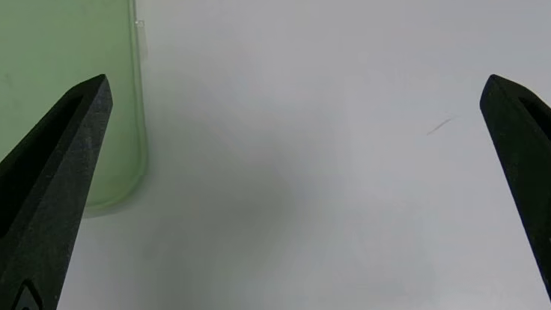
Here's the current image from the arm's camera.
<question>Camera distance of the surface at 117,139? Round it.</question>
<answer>0.34m.</answer>
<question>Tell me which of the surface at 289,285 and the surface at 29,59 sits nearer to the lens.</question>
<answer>The surface at 289,285.</answer>
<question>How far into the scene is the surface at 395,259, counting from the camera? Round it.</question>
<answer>0.31m.</answer>
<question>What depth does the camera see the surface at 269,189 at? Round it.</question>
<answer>0.33m.</answer>
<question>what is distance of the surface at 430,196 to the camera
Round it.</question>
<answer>0.32m.</answer>
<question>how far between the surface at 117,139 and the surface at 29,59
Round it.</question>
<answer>0.10m.</answer>
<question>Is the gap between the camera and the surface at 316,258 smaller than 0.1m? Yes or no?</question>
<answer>No.</answer>
